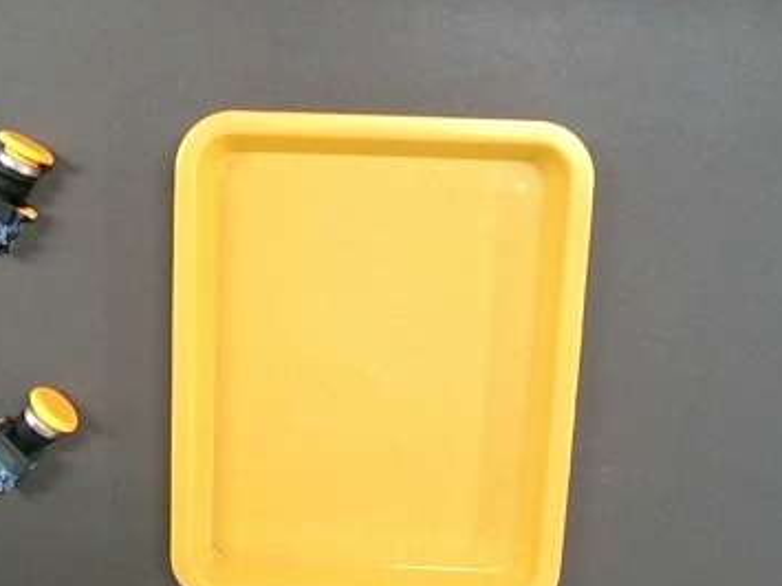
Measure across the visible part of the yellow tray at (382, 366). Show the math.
True size ≈ 26.7 cm
Edges: (173, 358), (580, 374)
Apparent size = √((580 − 173)² + (374 − 358)²) = 407 px
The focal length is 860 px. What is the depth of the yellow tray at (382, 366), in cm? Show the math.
Depth = focal length × true size ÷ apparent size = 860 × 26.7 ÷ 407 = 56.4 cm
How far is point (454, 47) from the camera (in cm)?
55.2
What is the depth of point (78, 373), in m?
0.60
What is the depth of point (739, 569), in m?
0.59
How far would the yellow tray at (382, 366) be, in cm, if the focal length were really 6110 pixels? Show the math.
Depth = focal length × true size ÷ apparent size = 6110 × 26.7 ÷ 407 = 400.8 cm
